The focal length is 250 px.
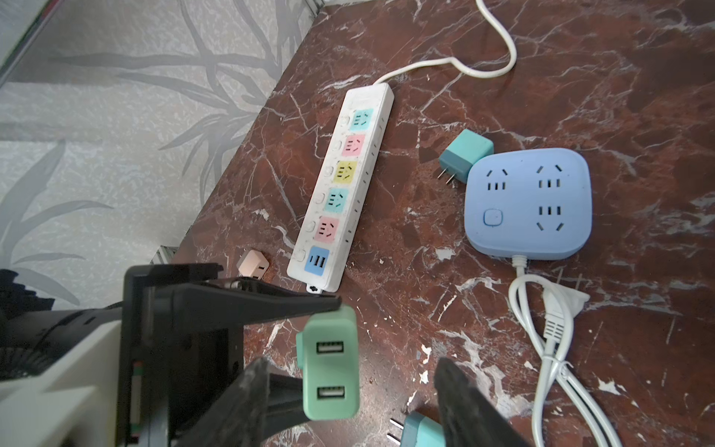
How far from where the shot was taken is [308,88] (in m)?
0.543

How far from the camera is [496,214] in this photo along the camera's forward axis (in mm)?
245

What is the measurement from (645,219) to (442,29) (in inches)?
14.03

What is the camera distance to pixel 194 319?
121mm

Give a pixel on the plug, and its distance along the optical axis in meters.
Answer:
(330,363), 0.114 meters

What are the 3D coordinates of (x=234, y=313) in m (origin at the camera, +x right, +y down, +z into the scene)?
(-0.056, 0.041, 0.125)

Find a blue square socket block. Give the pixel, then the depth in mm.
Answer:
(530, 201), 235 mm

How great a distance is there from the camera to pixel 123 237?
61.0cm

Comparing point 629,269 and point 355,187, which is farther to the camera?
point 355,187

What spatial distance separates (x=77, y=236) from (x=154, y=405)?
2.214 ft

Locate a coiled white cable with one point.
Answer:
(553, 321)

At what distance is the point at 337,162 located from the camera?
38.2 centimetres

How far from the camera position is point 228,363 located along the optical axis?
0.525 feet

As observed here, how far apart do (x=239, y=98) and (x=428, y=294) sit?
651mm

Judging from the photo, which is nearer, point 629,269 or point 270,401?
point 270,401

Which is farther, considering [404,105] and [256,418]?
[404,105]

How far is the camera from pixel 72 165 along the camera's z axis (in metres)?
0.507

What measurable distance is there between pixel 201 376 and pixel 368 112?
14.03 inches

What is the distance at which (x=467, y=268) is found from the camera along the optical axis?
272 mm

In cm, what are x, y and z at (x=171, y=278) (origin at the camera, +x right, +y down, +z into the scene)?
(-9.6, 2.7, 13.8)
